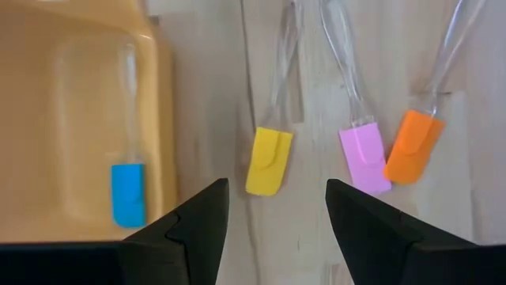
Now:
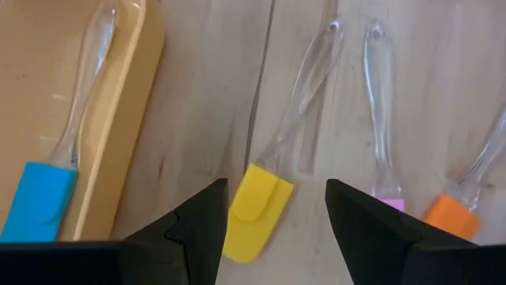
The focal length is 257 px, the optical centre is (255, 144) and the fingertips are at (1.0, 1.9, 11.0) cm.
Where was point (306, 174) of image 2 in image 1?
[299, 123]
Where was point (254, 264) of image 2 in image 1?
[277, 195]
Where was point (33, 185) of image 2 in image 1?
[121, 179]
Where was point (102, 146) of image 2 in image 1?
[156, 144]
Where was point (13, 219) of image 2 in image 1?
[116, 204]
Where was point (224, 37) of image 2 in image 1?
[212, 37]
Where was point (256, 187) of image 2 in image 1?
[265, 143]
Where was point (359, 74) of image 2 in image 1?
[321, 35]
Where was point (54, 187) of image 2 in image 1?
[133, 177]
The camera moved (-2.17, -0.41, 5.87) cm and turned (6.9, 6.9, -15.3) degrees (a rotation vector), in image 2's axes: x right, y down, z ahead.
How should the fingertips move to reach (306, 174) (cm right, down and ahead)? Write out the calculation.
In image 1: (299, 123)
Lens distortion: small
Without the rotation = (299, 123) rotated by (-6.9, -6.9, 15.3) degrees = (268, 162)
Disparity in x = 268 - 306 = -38 px
Pixels from centre = 268 - 255 = 13 px
Depth = (focal length * move right - pixels from centre * move ahead) / disparity = (257 * (-2.17) - 13 * 5.87) / (-38) = (-557.69 - 76.31) / (-38) = -634 / (-38) = 16.7 cm
Right of the camera = (x - centre x) * depth / focal length = (306 - 255) * 16.7 / 257 = 3.3 cm
Down from the camera = (y - centre y) * depth / focal length = (174 - 144) * 16.7 / 257 = 1.9 cm
Offset = (right, down, depth) - fingertips = (3.3, 1.9, 16.7) - (1.0, 1.9, 11.0) = (2.3, 0.0, 5.7) cm
If I closed now, would that point be between the fingertips? no
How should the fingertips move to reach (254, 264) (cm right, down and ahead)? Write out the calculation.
In image 1: (277, 195)
Lens distortion: small
Without the rotation = (277, 195) rotated by (-6.9, -6.9, 15.3) degrees = (228, 228)
Disparity in y = 228 - 264 = -36 px
Pixels from centre = 228 - 144 = 84 px
Depth = (focal length * move down - pixels from centre * move ahead) / disparity = (257 * (-0.41) - 84 * 5.87) / (-36) = (-105.37 - 493.08) / (-36) = -598.45 / (-36) = 16.6 cm
Right of the camera = (x - centre x) * depth / focal length = (254 - 255) * 16.6 / 257 = -0.1 cm
Down from the camera = (y - centre y) * depth / focal length = (264 - 144) * 16.6 / 257 = 7.8 cm
Offset = (right, down, depth) - fingertips = (-0.1, 7.8, 16.6) - (1.0, 1.9, 11.0) = (-1.1, 5.9, 5.6) cm
If I closed now, would that point be between the fingertips? no
